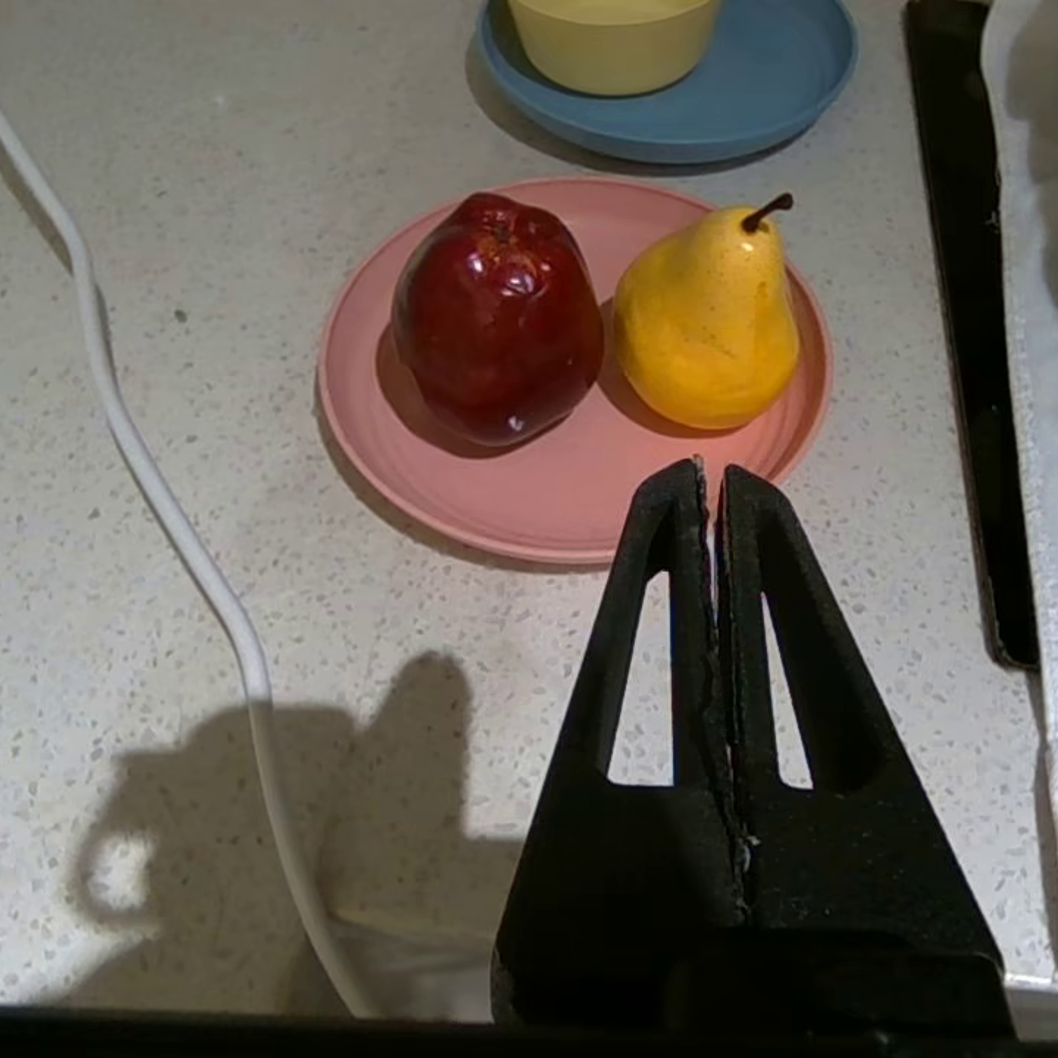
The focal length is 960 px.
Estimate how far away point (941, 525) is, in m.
0.371
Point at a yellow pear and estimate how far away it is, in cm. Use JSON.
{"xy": [704, 310], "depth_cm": 33.2}
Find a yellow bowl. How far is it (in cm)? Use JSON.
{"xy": [613, 46], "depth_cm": 46.5}
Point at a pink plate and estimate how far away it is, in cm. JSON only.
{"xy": [528, 501], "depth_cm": 36.2}
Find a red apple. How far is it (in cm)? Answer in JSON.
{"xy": [495, 303], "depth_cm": 31.2}
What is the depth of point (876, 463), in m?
0.385
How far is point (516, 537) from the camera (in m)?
0.353
